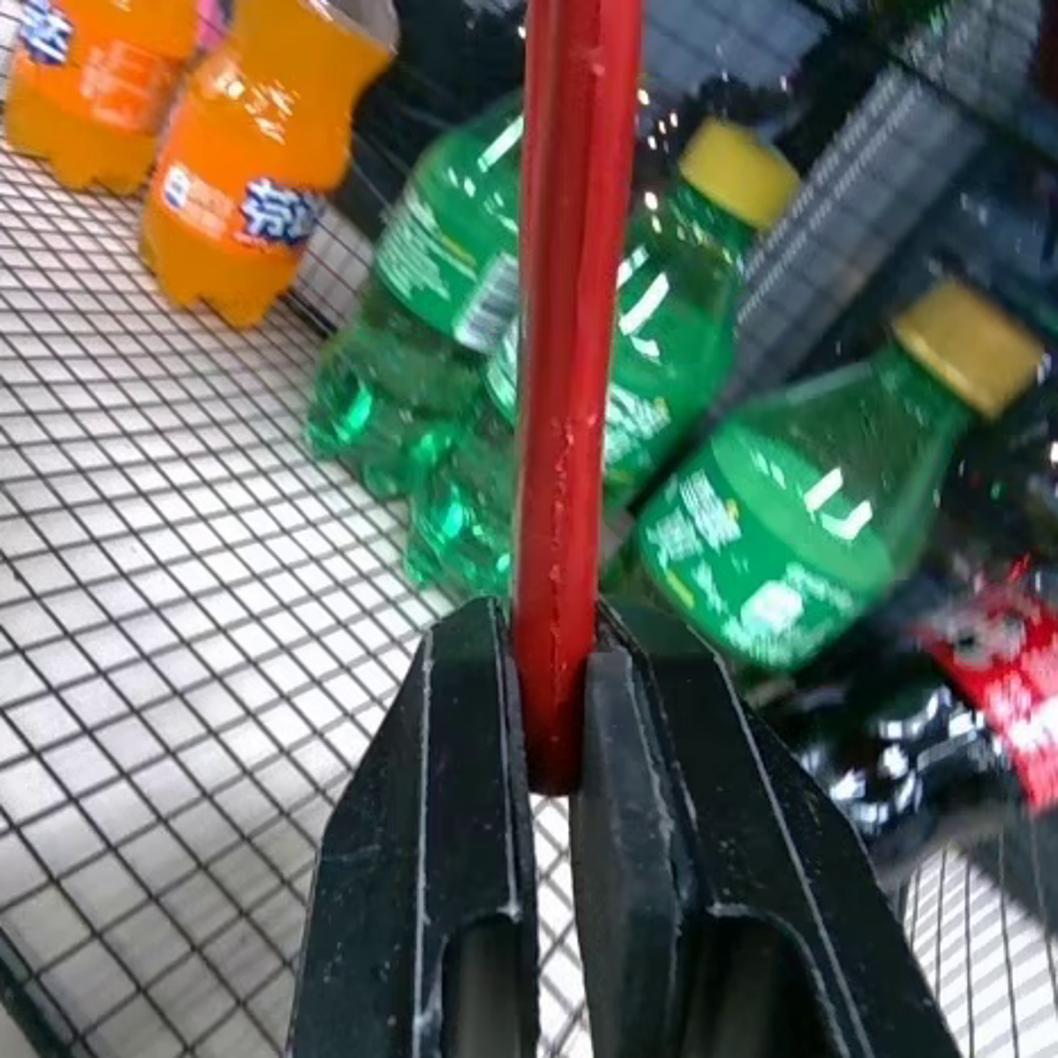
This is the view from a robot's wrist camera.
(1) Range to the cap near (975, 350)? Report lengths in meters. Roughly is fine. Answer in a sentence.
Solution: From the viewpoint of this photo, the cap near (975, 350) is 0.20 meters away.
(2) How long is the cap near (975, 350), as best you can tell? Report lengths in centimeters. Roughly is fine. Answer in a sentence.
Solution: The estimate for the length of the cap near (975, 350) is 3 centimeters.
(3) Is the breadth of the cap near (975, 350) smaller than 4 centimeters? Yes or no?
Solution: Yes
